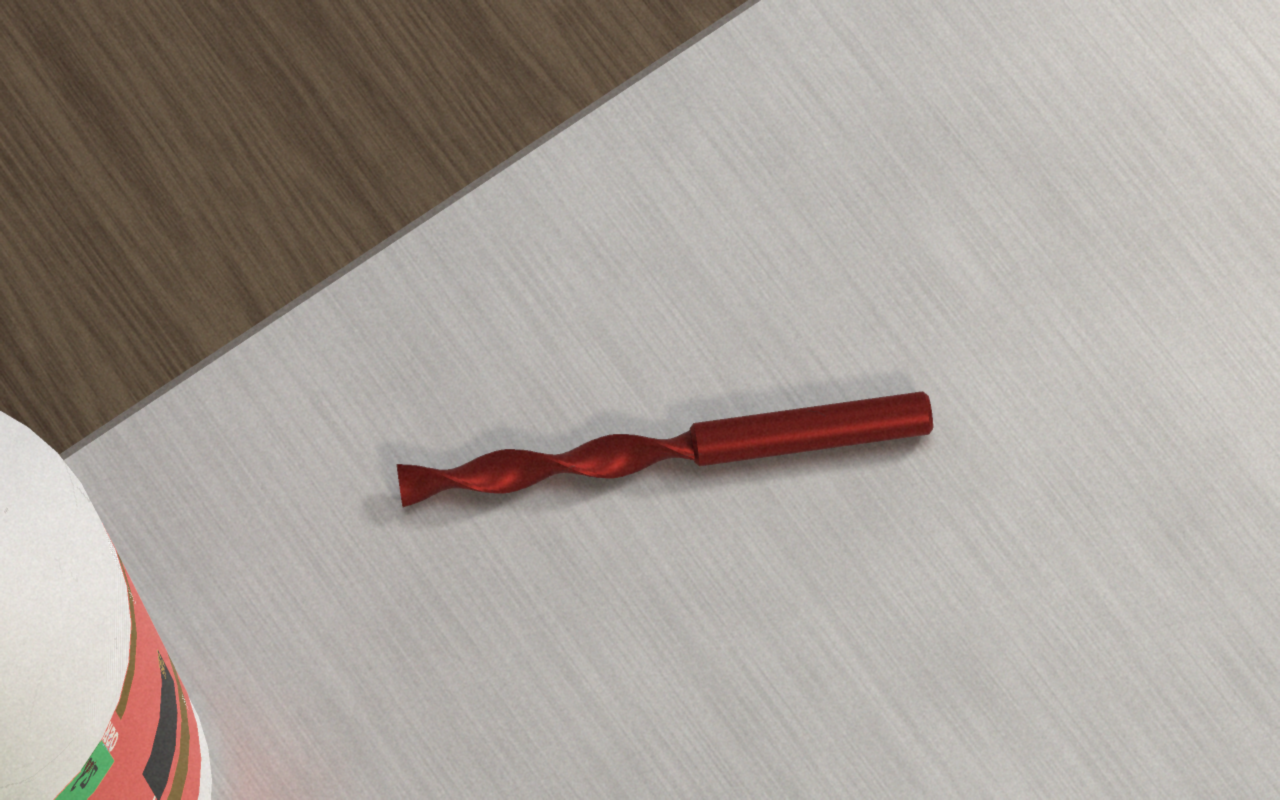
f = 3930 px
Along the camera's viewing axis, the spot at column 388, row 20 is 1419 mm out.
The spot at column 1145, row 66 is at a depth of 661 mm.
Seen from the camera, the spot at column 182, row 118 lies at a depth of 1408 mm.
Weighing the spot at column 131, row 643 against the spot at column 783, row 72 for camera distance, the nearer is the spot at column 131, row 643.
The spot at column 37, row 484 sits 514 mm from the camera.
